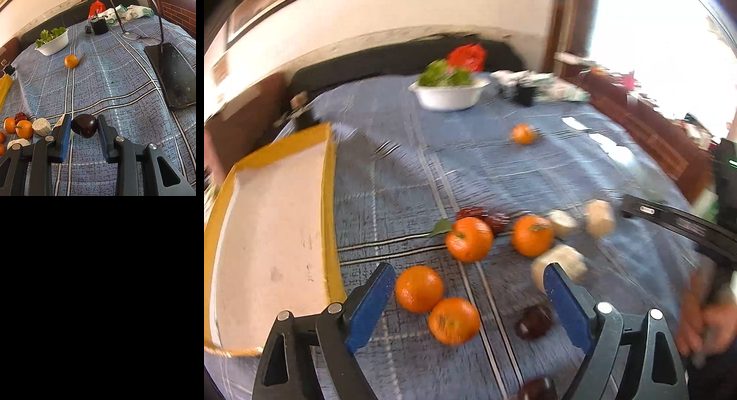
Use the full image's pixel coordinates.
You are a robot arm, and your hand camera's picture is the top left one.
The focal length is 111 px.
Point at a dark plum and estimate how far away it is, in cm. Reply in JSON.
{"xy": [84, 127], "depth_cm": 11.0}
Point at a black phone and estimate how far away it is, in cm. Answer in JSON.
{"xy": [175, 76], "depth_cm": 13.3}
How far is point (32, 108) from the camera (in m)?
0.22
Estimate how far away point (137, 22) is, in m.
0.31
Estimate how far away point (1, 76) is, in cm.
126.9
